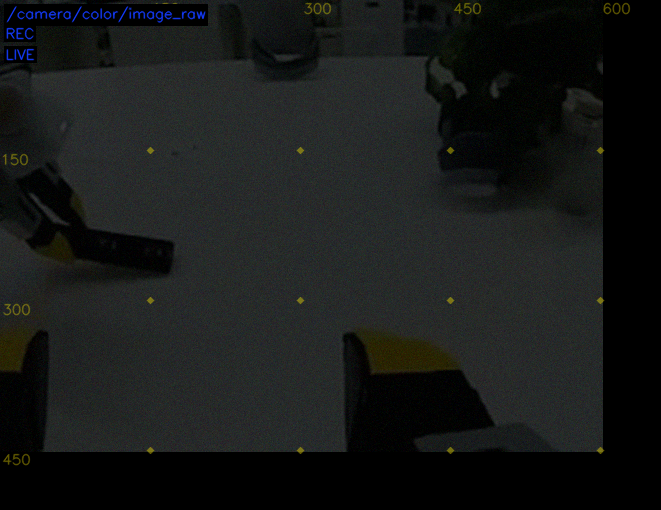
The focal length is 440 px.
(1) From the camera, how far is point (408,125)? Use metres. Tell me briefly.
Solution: Looks like 0.725 m.
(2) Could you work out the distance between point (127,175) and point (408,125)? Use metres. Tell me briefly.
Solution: My estimate is 0.461 m.
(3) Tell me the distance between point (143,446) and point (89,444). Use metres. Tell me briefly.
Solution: The distance is about 0.040 m.
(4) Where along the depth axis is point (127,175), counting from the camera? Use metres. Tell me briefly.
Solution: I'd estimate 0.598 m.
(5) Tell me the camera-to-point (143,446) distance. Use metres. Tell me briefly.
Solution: That's 0.277 m.
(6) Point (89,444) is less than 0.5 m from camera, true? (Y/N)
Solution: Y
